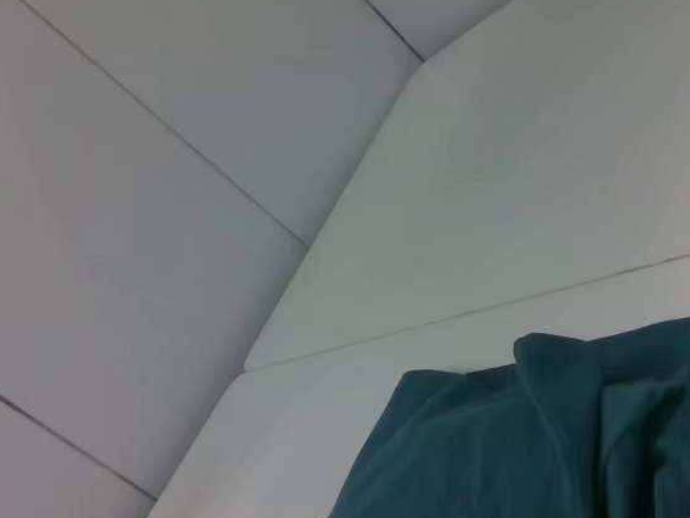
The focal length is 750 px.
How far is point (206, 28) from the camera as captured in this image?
1038 mm

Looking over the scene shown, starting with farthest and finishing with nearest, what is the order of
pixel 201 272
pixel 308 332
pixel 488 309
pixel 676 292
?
pixel 201 272
pixel 308 332
pixel 488 309
pixel 676 292

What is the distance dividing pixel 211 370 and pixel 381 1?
0.606 meters

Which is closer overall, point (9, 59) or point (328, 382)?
point (328, 382)

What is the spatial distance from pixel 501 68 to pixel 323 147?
12.06 inches

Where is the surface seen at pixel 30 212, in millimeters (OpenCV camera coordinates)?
(-374, -56, 906)

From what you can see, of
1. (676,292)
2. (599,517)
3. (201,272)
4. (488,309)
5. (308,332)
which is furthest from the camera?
(201,272)

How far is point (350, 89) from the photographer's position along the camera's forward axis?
3.802 ft

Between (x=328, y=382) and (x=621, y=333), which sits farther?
(x=328, y=382)

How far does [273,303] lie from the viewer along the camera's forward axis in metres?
1.062

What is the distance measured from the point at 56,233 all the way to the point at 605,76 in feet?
2.096

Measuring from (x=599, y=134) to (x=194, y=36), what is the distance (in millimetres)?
608

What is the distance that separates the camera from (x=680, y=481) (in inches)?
11.57

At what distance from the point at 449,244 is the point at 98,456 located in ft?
1.677

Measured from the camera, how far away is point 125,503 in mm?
925

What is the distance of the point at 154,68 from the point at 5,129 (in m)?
0.204

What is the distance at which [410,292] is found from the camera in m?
0.707

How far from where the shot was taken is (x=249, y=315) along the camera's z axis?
40.95 inches

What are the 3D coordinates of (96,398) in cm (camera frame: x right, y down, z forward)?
(-30.2, 17.0, 92.2)

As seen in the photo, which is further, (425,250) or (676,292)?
(425,250)

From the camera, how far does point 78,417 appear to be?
908mm

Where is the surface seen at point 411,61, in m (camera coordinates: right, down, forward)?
(0.107, -0.316, 1.224)

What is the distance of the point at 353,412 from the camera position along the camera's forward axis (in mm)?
636
